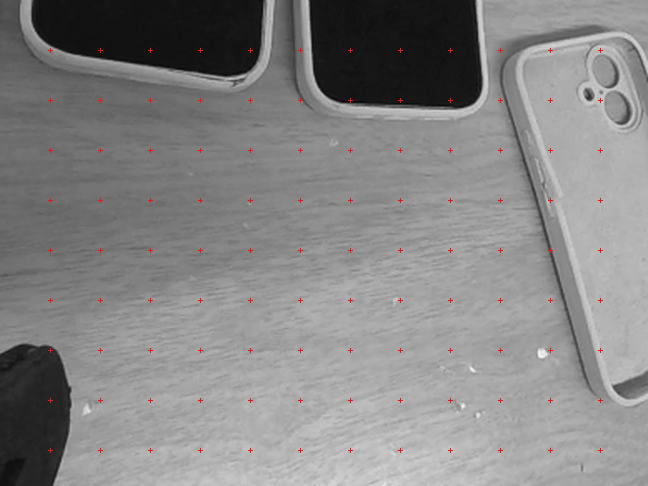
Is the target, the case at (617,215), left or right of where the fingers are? For the case at (617,215), it's right.
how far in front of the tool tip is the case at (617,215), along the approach That'd be 17.3 cm.
